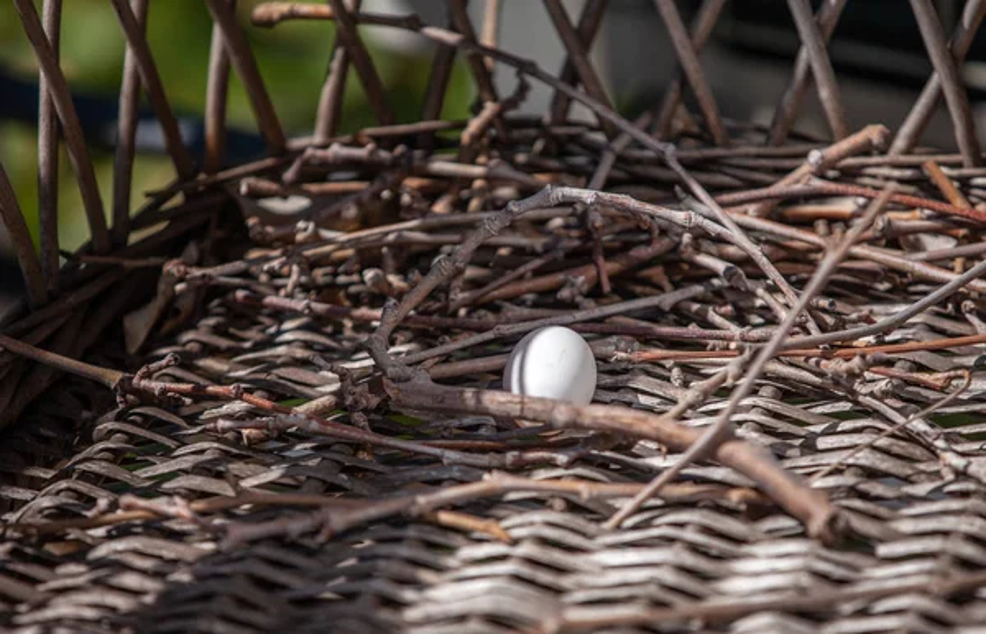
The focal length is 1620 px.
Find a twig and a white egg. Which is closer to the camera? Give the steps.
Twig: pixel (755, 367), depth: about 39.0 cm
White egg: pixel (552, 367), depth: about 45.2 cm
Comparison: 39.0 < 45.2
Closer to the camera: twig
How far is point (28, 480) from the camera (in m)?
0.474
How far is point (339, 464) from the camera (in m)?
0.447
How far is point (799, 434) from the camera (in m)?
0.442
